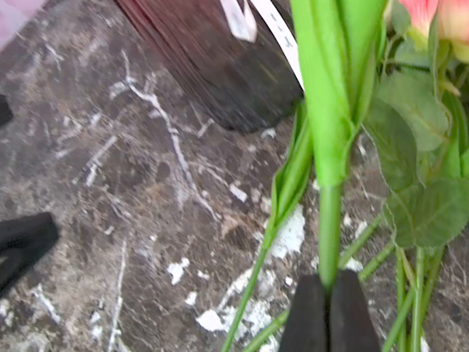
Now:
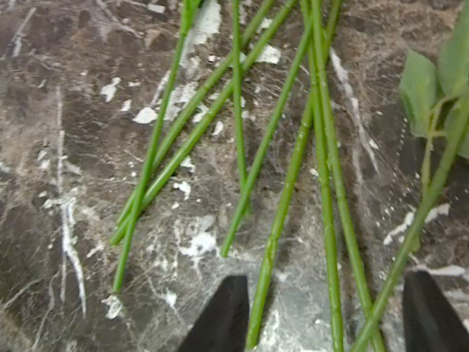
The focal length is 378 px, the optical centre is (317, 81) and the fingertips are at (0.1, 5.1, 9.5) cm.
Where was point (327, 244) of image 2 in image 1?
out of view
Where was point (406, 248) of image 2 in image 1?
out of view
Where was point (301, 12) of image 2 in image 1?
[394, 276]
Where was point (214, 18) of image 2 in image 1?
[297, 233]
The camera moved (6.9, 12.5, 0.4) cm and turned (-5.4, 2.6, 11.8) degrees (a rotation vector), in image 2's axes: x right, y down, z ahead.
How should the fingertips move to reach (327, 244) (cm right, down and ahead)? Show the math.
Match in image 1: out of view, so can't triangulate
Depth by eye ≈ 19.8 cm
Right of the camera ≈ 0.5 cm
Down from the camera ≈ 8.0 cm
Offset = (right, down, depth) - fingertips = (0.5, 8.0, 19.8) - (0.1, 5.1, 9.5) = (0.4, 2.9, 10.3) cm
Is that point where the fingertips would close? no
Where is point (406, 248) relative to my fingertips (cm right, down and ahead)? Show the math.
Match in image 1: out of view, so can't triangulate
Depth by eye ≈ 17.8 cm
Right of the camera ≈ 4.2 cm
Down from the camera ≈ 7.3 cm
Offset = (right, down, depth) - fingertips = (4.2, 7.3, 17.8) - (0.1, 5.1, 9.5) = (4.1, 2.2, 8.3) cm
Is that point where the fingertips would close? no
